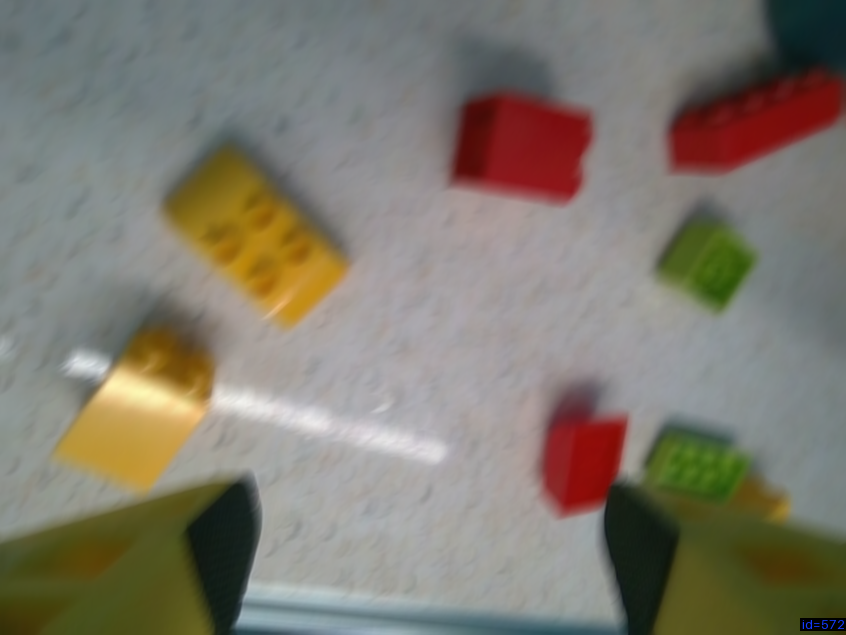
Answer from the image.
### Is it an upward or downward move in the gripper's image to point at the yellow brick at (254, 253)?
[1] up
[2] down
[1]

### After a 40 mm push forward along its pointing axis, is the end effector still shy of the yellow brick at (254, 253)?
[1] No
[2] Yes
[2]

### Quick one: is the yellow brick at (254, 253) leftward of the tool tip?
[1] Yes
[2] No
[1]

